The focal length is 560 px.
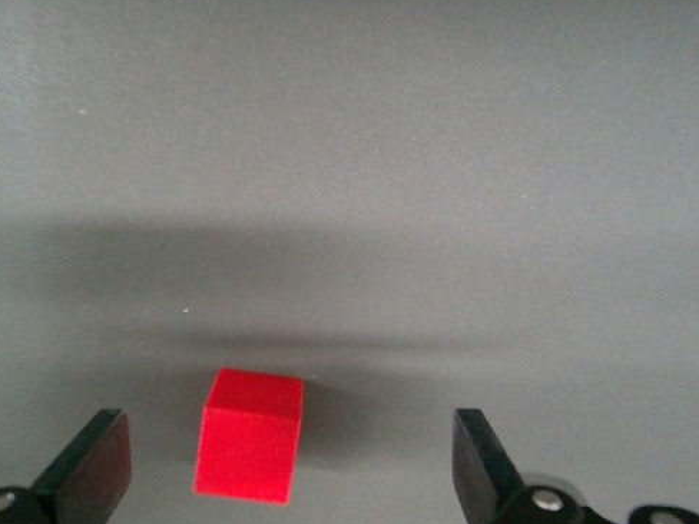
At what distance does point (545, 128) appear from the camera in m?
0.222

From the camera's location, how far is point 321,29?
208mm

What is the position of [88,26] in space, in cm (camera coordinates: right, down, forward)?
(-10.0, -9.0, 20.1)

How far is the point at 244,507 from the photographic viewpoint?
248mm

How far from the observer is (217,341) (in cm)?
23.1

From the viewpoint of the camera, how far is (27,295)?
221 millimetres

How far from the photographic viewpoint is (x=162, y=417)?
0.236 m

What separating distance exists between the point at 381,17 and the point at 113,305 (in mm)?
157

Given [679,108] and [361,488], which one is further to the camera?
[361,488]

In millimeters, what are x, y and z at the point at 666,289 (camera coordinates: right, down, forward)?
(133, 11, 240)

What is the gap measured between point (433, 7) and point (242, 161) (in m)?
0.094

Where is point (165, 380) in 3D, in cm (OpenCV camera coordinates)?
(-7.8, 5.0, 23.3)

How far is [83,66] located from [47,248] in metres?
0.074

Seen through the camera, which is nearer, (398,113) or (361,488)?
(398,113)

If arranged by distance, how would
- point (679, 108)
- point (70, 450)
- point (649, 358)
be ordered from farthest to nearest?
point (649, 358)
point (679, 108)
point (70, 450)

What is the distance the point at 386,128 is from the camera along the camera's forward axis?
21.7cm

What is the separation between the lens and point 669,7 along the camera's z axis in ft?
0.707

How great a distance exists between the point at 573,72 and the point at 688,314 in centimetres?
11.4

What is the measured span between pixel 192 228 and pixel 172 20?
0.264 feet

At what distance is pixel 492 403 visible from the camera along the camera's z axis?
245 millimetres

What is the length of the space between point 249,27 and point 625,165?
0.159 meters

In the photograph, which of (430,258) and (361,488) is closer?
(430,258)

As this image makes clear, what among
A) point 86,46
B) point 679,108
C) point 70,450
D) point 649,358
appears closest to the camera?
point 70,450
